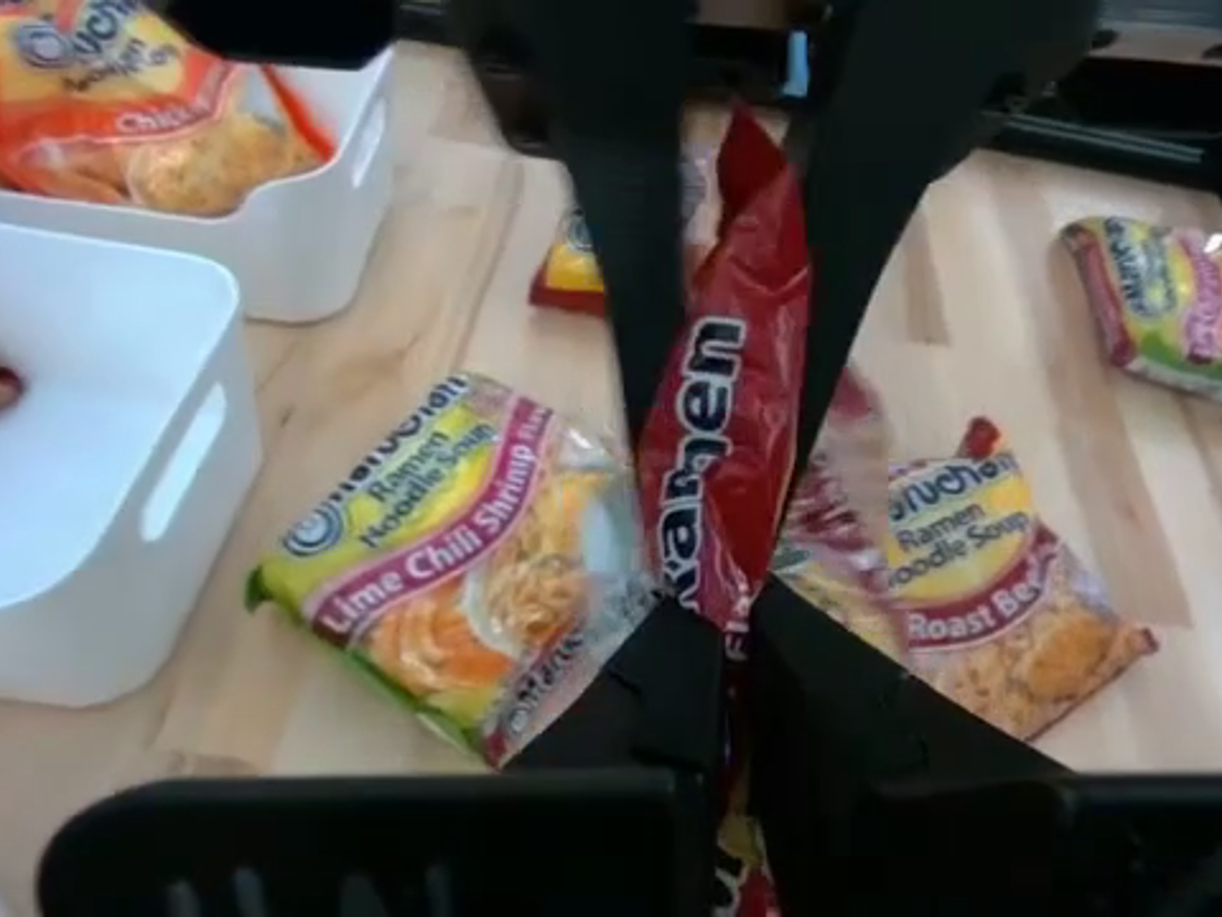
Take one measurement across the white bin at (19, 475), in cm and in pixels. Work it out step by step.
Actual size ≈ 15.7 cm
Edges: (44, 230), (44, 701)
Size in pixels = 701 - 230 = 471 px
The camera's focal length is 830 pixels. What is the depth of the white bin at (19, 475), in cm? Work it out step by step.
Depth = focal length × actual size / size in pixels = 830 × 15.7 / 471 = 27.7 cm
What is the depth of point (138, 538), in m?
0.235
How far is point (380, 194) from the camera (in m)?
0.410
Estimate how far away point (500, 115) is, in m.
0.129
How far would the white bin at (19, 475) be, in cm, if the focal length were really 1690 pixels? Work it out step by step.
Depth = focal length × actual size / size in pixels = 1690 × 15.7 / 471 = 56.3 cm
